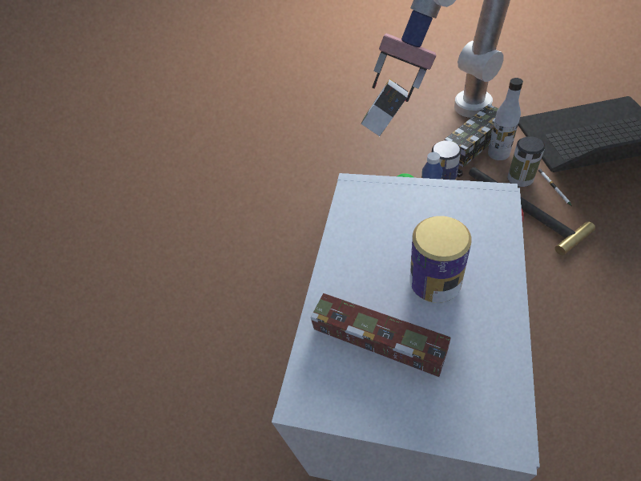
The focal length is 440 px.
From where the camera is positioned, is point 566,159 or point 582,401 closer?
point 582,401

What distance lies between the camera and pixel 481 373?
56.1 cm

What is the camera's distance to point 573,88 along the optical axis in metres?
1.408

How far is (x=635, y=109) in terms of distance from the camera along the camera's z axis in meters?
1.294

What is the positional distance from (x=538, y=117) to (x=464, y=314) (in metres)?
0.968

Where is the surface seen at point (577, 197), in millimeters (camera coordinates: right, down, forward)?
(660, -110, 1134)

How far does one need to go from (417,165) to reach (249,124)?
23.43 inches

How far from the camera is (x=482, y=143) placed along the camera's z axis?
4.122 ft

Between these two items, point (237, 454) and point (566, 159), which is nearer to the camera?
point (237, 454)

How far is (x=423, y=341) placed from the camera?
55.7 cm

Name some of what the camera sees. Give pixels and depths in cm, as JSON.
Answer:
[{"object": "box", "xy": [381, 333], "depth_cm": 57.1}, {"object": "can", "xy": [439, 258], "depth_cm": 54.7}, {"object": "hammer", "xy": [547, 220], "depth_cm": 107.4}, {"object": "bottle", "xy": [505, 123], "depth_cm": 115.4}]

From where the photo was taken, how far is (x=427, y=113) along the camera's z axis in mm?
1422

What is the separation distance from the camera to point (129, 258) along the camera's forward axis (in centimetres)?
119.7

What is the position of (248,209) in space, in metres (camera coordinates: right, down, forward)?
(-0.204, -0.088, 1.255)

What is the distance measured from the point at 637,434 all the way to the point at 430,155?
2.261 ft

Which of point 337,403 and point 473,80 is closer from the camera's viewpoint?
point 337,403

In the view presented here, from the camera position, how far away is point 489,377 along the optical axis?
0.556 metres

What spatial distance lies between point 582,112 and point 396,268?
1.014 metres
